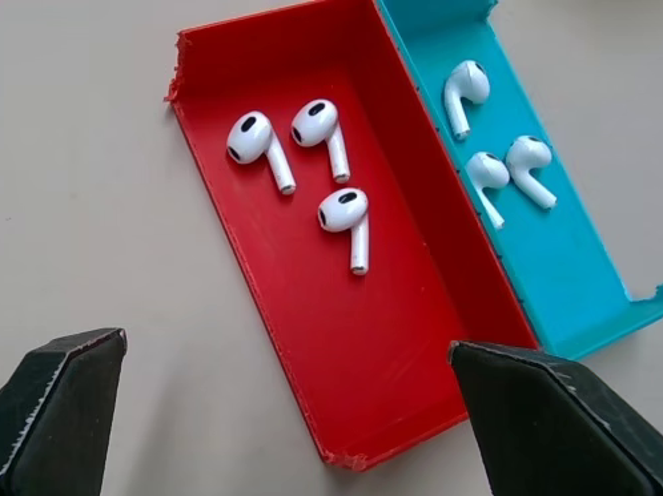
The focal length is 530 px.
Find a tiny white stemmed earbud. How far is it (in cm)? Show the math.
Location: (467, 83)
Edge pixels: (450, 122), (479, 65)
Size in pixels = sqrt((479 - 450)^2 + (122 - 65)^2) = 64 px
True size ≈ 2.5 cm
Distance from the camera = focal length * true size / size in pixels = 530 * 2.5 / 64 = 20.7 cm
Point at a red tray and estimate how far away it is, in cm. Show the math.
Location: (361, 342)
Edge pixels: (241, 264), (454, 173)
Size in pixels = sqrt((454 - 241)^2 + (264 - 173)^2) = 232 px
True size ≈ 7.9 cm
Distance from the camera = focal length * true size / size in pixels = 530 * 7.9 / 232 = 18.0 cm
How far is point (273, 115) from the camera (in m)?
0.199
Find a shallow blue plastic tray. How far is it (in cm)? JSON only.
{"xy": [574, 298], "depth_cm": 20.9}
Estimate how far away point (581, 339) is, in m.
0.193
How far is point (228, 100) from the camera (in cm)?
19.7
